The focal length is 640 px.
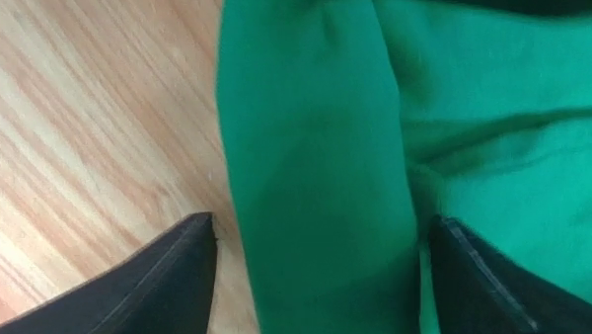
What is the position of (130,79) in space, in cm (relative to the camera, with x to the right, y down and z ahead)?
(-3.8, -2.0, 14.7)

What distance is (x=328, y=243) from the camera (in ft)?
0.48

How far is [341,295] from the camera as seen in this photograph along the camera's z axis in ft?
0.48

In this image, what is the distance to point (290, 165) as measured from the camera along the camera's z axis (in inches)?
5.64

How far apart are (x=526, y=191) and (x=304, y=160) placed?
65mm

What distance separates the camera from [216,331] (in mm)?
163

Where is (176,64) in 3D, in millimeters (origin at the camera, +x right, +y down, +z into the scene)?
(-28, -24, 149)

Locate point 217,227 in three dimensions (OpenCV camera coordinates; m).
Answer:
(-0.019, 0.015, 0.158)

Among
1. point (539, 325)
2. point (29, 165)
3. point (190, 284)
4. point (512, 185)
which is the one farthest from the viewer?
point (512, 185)

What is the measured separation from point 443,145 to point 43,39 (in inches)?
3.84

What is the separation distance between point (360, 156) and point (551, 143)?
56mm

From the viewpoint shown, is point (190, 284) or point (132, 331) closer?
point (132, 331)

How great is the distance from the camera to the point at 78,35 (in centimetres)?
14.2

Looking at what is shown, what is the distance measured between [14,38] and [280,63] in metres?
0.06

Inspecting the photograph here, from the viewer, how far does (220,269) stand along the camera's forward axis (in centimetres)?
16.0

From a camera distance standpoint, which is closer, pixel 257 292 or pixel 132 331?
pixel 132 331

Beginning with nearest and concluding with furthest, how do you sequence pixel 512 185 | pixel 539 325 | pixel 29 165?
pixel 539 325
pixel 29 165
pixel 512 185

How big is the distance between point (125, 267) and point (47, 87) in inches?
2.13

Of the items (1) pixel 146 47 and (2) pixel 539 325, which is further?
(1) pixel 146 47

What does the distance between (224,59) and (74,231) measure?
0.05 m

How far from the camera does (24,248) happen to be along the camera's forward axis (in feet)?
0.49

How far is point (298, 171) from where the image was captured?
143 mm

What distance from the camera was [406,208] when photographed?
0.15 metres
